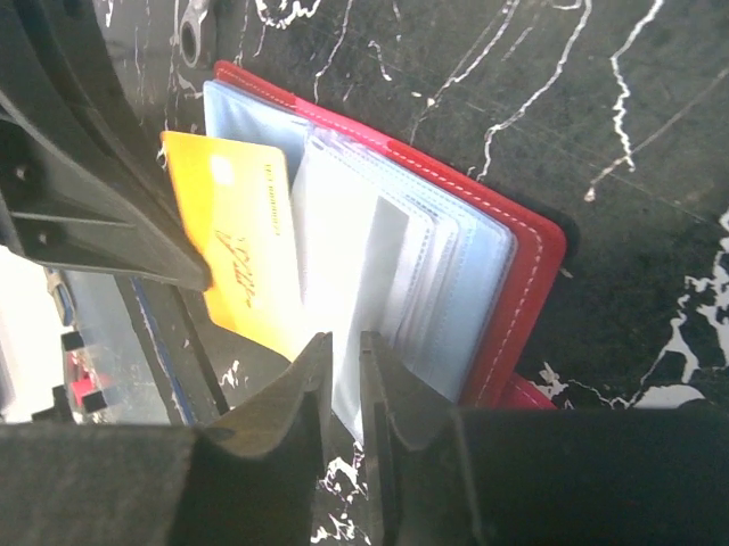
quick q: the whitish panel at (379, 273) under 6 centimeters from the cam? No
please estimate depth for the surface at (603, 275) 10.3 centimeters
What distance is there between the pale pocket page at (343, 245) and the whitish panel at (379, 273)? 1.7 centimeters
